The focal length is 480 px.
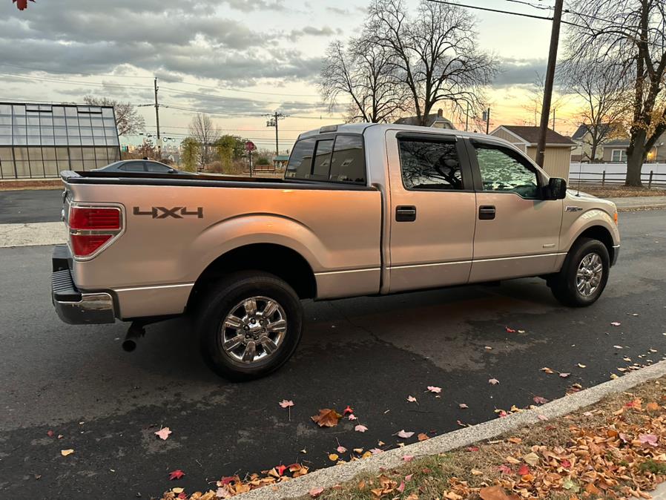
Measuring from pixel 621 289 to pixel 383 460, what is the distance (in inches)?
220

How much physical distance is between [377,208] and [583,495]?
2.49 meters

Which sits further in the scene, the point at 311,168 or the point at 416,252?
the point at 311,168

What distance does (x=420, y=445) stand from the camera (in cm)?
284

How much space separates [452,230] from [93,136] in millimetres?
37681

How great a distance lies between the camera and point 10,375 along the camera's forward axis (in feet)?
12.5

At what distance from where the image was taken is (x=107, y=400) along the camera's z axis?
349 cm

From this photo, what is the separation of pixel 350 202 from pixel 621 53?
27.7 meters

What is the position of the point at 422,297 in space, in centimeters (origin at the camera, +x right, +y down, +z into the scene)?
(117, 63, 625)

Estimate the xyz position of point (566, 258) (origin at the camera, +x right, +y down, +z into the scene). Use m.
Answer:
(2.72, 0.10, 5.54)

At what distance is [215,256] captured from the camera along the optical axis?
3473 mm

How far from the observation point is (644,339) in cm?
481

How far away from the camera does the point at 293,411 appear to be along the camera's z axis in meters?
3.38

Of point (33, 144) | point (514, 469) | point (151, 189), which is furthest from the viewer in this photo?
point (33, 144)

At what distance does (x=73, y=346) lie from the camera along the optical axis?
4422 mm

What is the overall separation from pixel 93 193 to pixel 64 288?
791 millimetres

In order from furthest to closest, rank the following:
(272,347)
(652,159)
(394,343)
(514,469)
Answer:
(652,159) → (394,343) → (272,347) → (514,469)

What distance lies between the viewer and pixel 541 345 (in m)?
4.64

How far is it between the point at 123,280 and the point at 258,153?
74682 millimetres

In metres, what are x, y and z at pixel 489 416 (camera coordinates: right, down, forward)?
(1.08, 1.16, 3.31)

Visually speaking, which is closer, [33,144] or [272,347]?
[272,347]

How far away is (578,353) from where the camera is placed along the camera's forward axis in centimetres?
444

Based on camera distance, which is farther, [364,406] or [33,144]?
[33,144]
